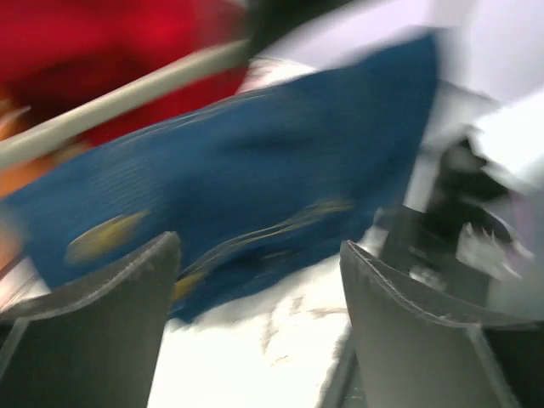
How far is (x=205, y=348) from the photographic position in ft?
1.251

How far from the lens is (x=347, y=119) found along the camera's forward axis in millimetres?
239

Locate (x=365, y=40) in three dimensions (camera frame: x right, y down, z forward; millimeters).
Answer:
(170, -314, 618)

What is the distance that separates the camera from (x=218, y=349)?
381mm

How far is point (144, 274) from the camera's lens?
112 mm

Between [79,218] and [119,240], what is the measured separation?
2.5 cm

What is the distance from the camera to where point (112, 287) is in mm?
92

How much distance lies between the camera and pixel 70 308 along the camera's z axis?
0.076 metres

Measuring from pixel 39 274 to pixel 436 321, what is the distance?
21.7cm

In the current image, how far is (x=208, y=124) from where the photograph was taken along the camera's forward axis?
216 millimetres

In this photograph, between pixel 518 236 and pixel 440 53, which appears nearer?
pixel 440 53

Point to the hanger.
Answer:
[127,98]

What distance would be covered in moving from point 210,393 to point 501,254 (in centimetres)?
40.7

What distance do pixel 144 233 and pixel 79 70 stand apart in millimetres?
212

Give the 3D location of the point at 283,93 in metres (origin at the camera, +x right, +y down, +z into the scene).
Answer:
(0.006, -0.077, 0.224)

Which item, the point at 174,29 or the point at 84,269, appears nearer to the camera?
the point at 84,269

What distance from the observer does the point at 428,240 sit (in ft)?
1.474

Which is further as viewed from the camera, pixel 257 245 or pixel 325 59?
pixel 325 59
